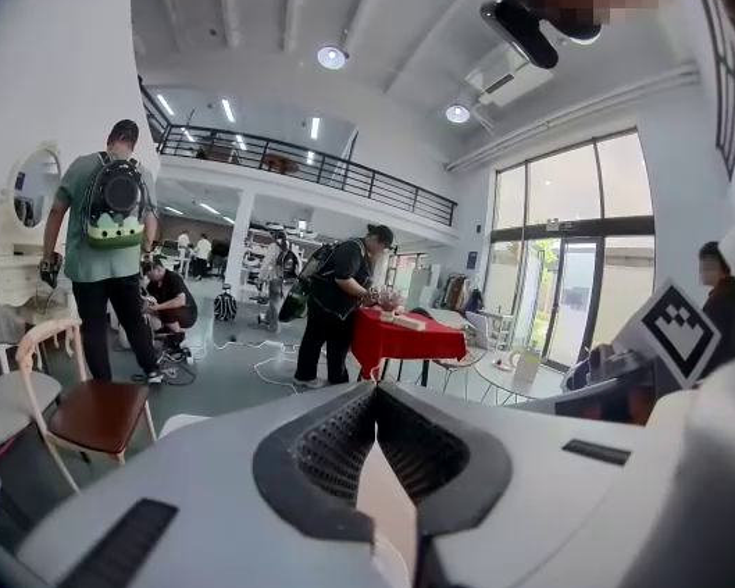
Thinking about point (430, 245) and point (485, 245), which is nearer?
point (485, 245)

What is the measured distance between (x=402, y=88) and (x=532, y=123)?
339.4 cm

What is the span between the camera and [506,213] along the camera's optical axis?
171.38 inches

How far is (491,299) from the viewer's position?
462.0cm

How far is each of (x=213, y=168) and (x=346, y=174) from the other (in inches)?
121.23

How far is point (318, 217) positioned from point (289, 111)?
3.60m

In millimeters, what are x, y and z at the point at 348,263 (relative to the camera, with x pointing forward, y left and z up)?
(1531, 144, 224)

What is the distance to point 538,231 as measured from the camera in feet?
11.65

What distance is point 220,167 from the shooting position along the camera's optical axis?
137.90 inches

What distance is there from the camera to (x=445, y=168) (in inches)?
214.78

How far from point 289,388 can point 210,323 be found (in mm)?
1824

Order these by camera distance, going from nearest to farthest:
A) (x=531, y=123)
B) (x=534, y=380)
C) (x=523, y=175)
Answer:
1. (x=534, y=380)
2. (x=531, y=123)
3. (x=523, y=175)

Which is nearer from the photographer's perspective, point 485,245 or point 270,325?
point 270,325

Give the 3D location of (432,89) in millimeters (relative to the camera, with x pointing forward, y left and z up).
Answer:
(3861, -1657, 5205)

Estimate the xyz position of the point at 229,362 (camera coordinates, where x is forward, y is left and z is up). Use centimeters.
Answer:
(179.3, 131.4, -66.8)

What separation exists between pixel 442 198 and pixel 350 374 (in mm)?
5396

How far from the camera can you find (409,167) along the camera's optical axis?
516.8cm

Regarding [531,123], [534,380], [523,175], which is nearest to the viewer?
[534,380]

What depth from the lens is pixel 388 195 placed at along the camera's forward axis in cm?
513.9

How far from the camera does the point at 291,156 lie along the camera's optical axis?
4.47 meters

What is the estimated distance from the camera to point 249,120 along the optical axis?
5292 millimetres

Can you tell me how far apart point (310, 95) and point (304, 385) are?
21.327 feet

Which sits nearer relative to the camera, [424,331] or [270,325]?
[424,331]
